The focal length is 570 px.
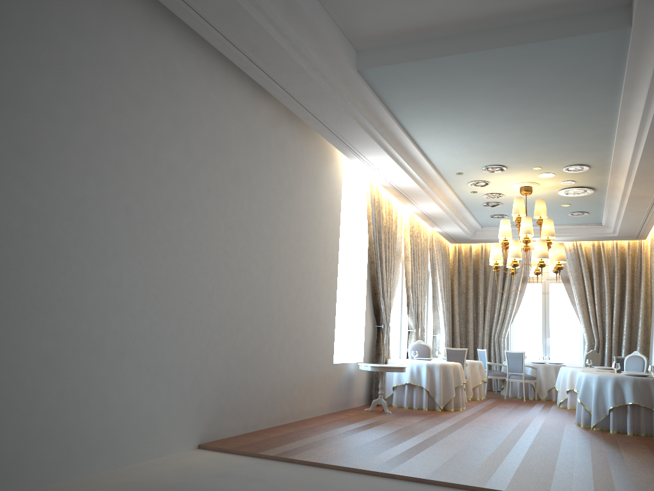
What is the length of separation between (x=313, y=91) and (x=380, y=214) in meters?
4.42

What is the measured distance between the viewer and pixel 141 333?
5115mm

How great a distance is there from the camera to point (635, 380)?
330 inches

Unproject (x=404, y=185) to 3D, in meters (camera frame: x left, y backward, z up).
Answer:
(-1.45, -10.60, 1.13)

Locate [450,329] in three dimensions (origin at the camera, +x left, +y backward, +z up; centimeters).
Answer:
(-344, -1577, -234)

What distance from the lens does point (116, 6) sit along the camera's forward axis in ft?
16.1

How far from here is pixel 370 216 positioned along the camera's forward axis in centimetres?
1052

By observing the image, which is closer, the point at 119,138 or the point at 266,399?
the point at 119,138

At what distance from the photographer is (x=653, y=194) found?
10315 millimetres

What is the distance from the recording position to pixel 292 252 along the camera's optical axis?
7.82 m

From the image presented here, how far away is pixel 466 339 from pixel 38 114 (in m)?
13.5

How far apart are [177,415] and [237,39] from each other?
3781mm

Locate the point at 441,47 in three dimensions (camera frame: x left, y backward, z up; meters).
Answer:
(-1.28, -6.37, 2.22)

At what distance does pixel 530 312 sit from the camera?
21717mm

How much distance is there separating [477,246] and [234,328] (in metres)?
11.3

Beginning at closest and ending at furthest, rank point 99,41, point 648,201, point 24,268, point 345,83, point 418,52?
point 24,268, point 99,41, point 418,52, point 345,83, point 648,201

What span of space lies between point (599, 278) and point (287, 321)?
412 inches

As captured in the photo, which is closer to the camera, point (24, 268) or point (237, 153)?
point (24, 268)

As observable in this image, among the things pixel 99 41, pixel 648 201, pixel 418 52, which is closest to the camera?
pixel 99 41

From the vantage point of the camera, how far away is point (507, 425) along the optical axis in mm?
8571

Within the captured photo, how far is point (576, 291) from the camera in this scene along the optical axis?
14.8 m

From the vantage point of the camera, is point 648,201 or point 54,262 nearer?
point 54,262

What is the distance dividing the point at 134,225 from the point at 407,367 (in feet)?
21.3
